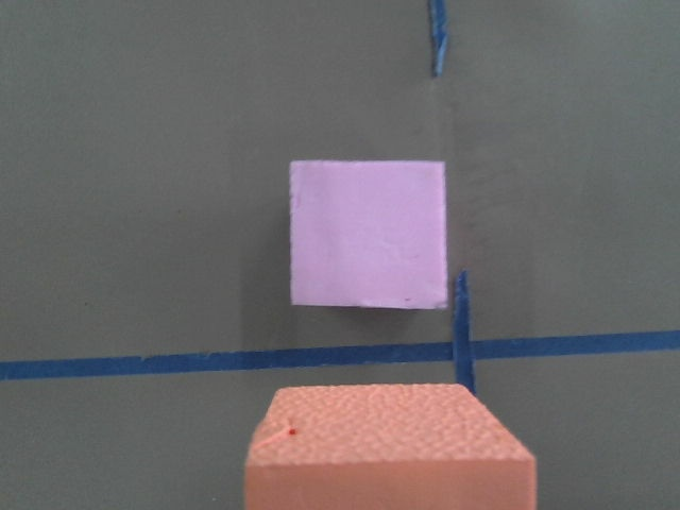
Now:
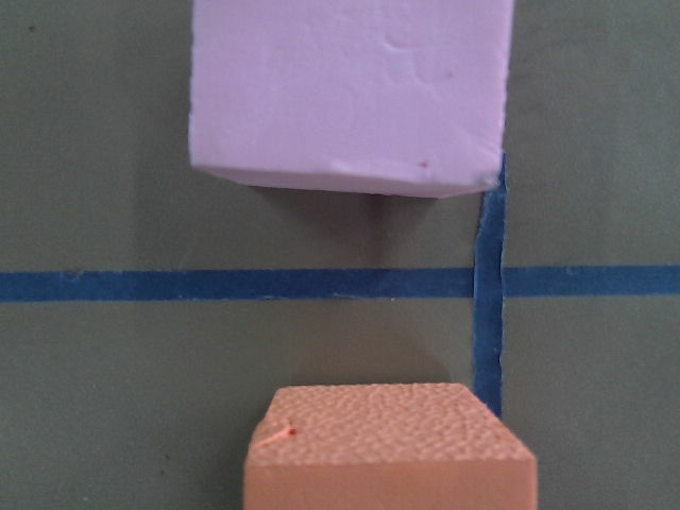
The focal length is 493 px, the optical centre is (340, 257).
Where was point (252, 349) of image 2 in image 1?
hidden
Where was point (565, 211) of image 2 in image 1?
[507, 304]
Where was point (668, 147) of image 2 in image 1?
[569, 261]
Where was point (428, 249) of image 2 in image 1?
[422, 331]
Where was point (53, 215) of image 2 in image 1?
[194, 319]
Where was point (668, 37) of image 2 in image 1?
[561, 196]
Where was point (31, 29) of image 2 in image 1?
[182, 211]
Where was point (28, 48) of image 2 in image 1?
[180, 222]
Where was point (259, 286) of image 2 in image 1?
[318, 358]
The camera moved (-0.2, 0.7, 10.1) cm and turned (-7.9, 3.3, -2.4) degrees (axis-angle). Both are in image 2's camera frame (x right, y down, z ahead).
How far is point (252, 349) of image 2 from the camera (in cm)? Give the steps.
Match in image 1: hidden, so can't triangulate
Depth: about 16.0 cm
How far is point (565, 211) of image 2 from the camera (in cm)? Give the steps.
Match in image 1: (507, 304)
Lens distortion: small
With the camera's turn undone = (507, 304) rotated by (7.9, -3.3, 2.4) degrees = (475, 242)
Parallax in x = 475 - 565 = -90 px
Pixels from centre = 475 - 340 = 135 px
Depth = (focal length * move right - pixels from centre * move ahead) / parallax = (493 * (-0.2) - 135 * 10.1) / (-90) = (-98.6 - 1363.5) / (-90) = -1462.1 / (-90) = 16.2 cm
